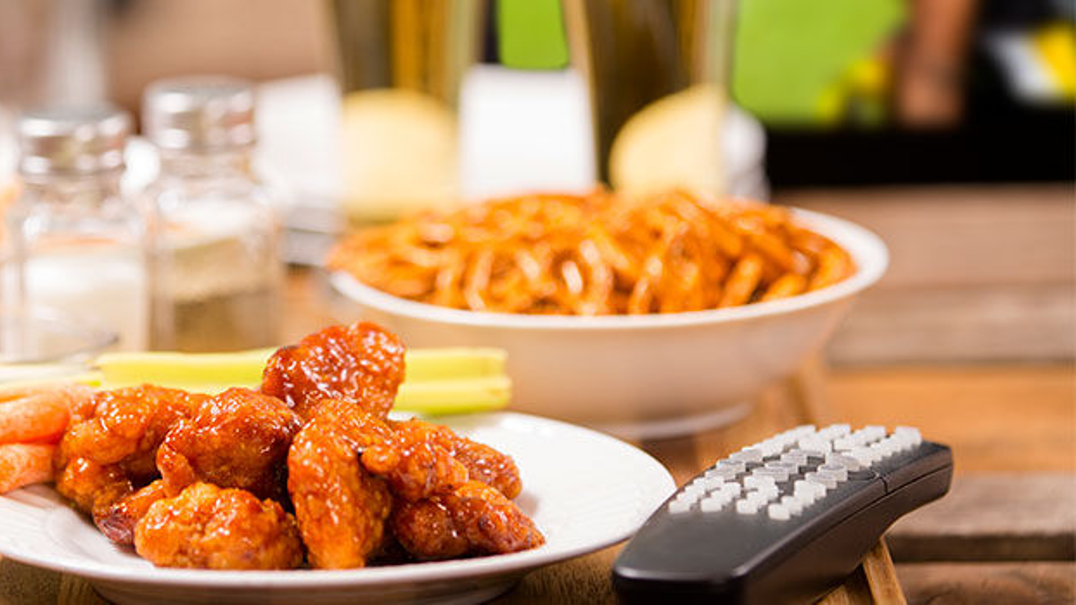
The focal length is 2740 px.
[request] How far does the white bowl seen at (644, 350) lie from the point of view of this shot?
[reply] 952 millimetres from the camera.
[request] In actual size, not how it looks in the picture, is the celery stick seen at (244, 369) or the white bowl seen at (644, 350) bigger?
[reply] the white bowl
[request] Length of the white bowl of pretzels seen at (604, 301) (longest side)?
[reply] Best guess, 184 millimetres.
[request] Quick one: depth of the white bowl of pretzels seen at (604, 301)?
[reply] The white bowl of pretzels seen at (604, 301) sits about 972 millimetres away.
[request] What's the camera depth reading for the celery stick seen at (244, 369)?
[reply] It's about 919 millimetres away.
